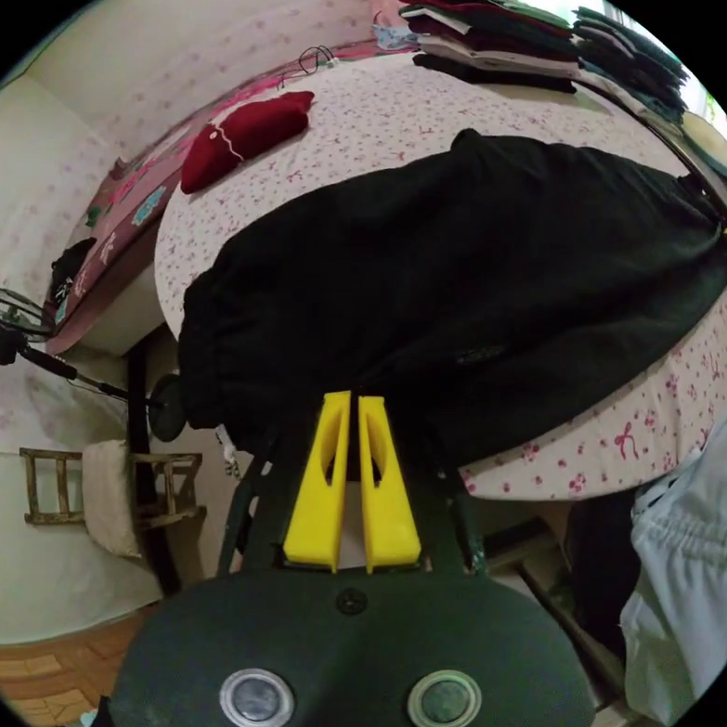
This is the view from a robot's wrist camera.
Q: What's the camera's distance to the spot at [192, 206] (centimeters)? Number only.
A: 43.2
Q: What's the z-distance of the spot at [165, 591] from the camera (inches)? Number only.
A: 34.6
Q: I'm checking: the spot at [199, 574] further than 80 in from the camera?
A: Nope.
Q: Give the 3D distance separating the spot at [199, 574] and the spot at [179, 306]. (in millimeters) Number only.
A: 1578
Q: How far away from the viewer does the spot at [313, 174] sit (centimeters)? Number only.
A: 35.8
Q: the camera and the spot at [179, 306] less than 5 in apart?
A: Nope.
